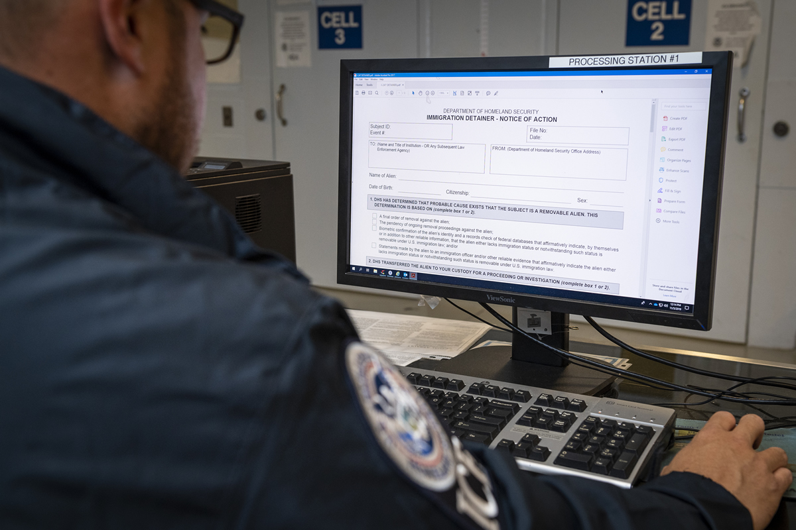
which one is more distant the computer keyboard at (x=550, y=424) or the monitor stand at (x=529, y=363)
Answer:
The monitor stand.
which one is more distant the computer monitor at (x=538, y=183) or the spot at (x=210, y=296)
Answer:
The computer monitor at (x=538, y=183).
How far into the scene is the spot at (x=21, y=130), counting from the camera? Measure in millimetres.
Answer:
853 millimetres.
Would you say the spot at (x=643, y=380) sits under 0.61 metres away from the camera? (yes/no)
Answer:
No.
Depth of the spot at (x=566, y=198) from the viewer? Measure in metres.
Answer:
1.313 metres.
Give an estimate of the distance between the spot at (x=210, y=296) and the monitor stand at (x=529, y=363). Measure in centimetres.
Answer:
68.2 centimetres.
